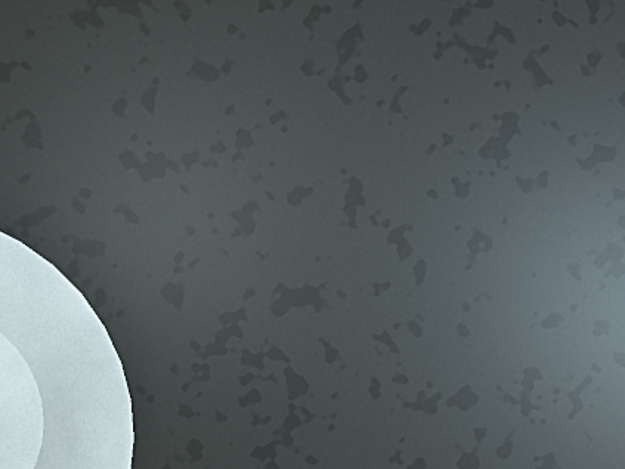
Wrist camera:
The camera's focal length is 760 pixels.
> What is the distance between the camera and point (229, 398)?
26 centimeters
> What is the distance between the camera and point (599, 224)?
27 centimeters
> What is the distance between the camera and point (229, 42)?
25 centimeters
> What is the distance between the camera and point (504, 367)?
27 centimeters
